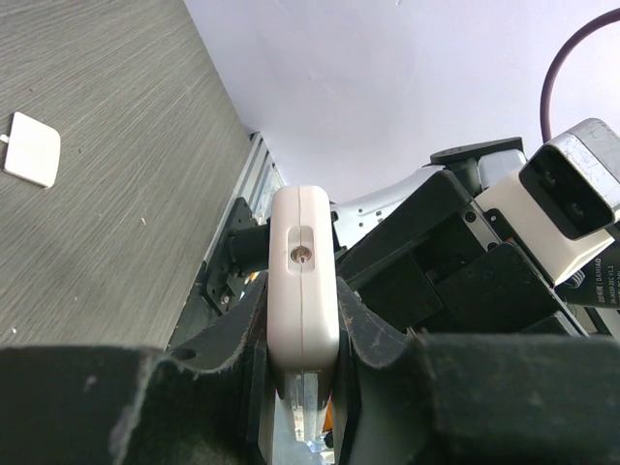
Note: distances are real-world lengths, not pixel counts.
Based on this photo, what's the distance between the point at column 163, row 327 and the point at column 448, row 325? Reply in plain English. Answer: The direct distance between the point at column 163, row 327 and the point at column 448, row 325 works out to 11.1 inches.
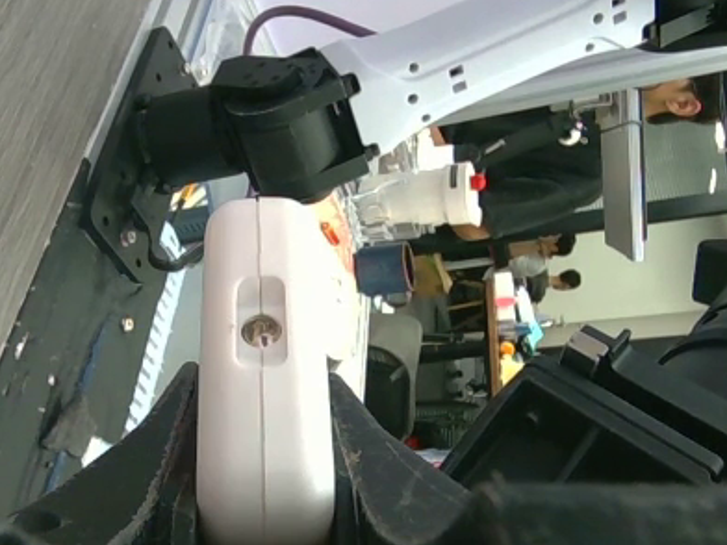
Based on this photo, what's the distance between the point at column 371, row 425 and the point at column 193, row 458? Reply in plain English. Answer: The direct distance between the point at column 371, row 425 and the point at column 193, row 458 works out to 1.0 inches.
